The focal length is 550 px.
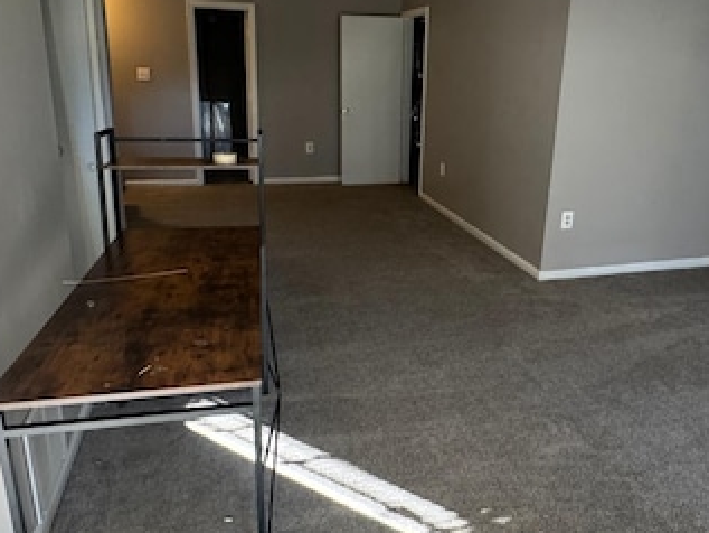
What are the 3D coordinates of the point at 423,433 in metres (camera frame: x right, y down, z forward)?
(0.29, 0.65, 2.23)

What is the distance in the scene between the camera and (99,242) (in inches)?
126

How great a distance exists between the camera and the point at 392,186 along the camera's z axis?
6425 millimetres

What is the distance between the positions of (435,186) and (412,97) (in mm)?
1461

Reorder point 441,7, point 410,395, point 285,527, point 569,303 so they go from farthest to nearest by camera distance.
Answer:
point 441,7, point 569,303, point 410,395, point 285,527

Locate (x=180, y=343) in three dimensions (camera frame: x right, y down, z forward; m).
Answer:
(-0.44, 0.19, 1.49)

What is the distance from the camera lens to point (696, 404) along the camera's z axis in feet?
7.73

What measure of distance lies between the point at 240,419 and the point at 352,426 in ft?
1.54

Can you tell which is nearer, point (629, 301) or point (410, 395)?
point (410, 395)

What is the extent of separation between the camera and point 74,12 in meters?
2.66

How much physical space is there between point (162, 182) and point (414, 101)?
304 centimetres

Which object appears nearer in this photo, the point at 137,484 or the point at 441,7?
the point at 137,484

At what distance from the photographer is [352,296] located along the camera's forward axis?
349 cm

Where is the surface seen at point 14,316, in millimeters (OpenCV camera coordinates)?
(-940, 128, 1641)

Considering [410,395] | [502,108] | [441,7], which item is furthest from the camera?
[441,7]

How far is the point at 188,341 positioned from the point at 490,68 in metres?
3.52

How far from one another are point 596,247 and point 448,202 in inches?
67.2

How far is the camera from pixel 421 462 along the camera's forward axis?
2070mm

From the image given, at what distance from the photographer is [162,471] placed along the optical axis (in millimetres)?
2083

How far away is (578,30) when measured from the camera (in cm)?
318

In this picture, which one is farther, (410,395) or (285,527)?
(410,395)

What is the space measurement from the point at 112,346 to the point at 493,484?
1325 millimetres

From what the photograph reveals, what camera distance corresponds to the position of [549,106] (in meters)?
3.43
